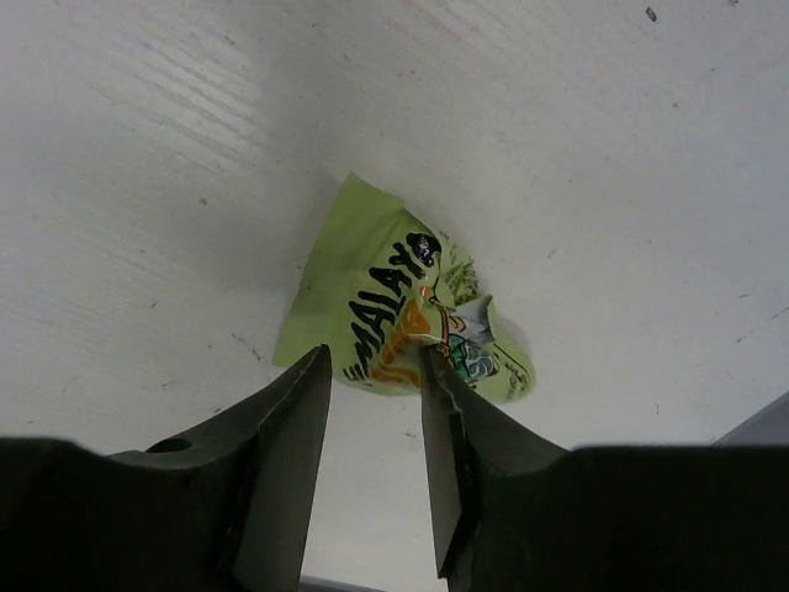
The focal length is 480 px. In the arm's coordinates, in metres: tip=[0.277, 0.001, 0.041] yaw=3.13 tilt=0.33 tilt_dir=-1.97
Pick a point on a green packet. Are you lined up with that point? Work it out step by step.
Green packet: at (370, 271)
Where the gripper would land: (374, 355)
Offset right in the image ~ 0.000 m
Offset up in the image ~ 0.025 m
Image right, in the arm's axes = (cos(yaw), sin(yaw)) = (cos(3.13), sin(3.13)) = (-1.000, 0.012)
Image up, in the arm's axes = (-sin(yaw), cos(yaw)) = (-0.012, -1.000)
Move = offset right * image right + offset up * image up = 0.000 * (-1.000, 0.012) + 0.025 * (-0.012, -1.000) = (0.000, -0.025) m
New position = tip + move = (0.277, 0.001) + (0.000, -0.025) = (0.277, -0.024) m
Distance to move = sqrt(0.000**2 + (-0.025)**2) = 0.025 m
Lined up (within 0.02 m)? 0.025 >= 0.02, so no
